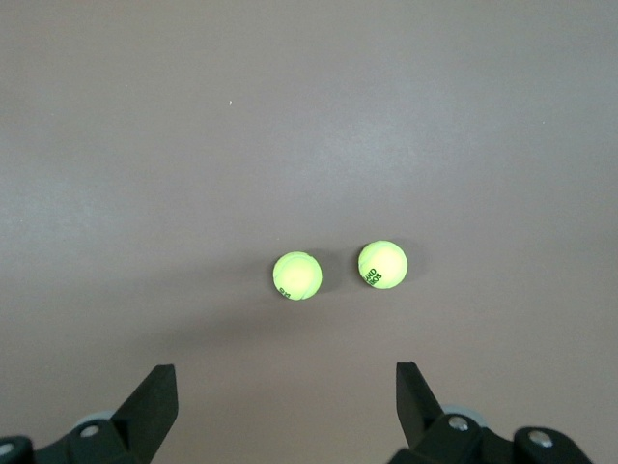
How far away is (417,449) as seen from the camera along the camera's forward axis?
0.094 m

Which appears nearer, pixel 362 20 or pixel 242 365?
pixel 362 20

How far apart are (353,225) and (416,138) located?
0.509 feet

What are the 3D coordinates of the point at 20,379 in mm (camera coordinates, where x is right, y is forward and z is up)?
(-454, 579, -228)

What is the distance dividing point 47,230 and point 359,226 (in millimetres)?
468

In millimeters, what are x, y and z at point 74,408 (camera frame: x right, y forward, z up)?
(-373, 583, -275)

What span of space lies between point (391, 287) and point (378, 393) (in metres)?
0.169

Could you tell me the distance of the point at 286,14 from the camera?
20.70 inches

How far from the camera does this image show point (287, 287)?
0.503m

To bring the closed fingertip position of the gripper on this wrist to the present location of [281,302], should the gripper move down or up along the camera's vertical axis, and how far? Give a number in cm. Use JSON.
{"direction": "down", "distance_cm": 4.4}

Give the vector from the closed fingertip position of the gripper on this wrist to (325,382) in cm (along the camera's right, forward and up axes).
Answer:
(3.3, 41.2, -17.0)

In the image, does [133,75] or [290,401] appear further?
[290,401]

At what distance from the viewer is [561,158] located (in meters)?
0.540

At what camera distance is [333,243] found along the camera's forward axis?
556 millimetres

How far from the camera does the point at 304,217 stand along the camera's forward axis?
0.553m

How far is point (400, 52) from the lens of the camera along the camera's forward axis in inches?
20.83

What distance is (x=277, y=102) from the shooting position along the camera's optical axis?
0.537m

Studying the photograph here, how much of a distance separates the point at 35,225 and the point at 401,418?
0.617 m

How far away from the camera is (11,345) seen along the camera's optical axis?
0.574 m

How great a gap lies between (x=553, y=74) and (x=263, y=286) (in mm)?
521

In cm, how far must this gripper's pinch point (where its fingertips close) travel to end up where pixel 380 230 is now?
41.1

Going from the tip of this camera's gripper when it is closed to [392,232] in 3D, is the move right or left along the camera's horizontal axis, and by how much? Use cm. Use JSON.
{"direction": "right", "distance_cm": 13.1}

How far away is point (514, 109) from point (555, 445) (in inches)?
21.69

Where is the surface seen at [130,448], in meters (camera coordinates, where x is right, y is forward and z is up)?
(-0.056, 0.114, -0.066)
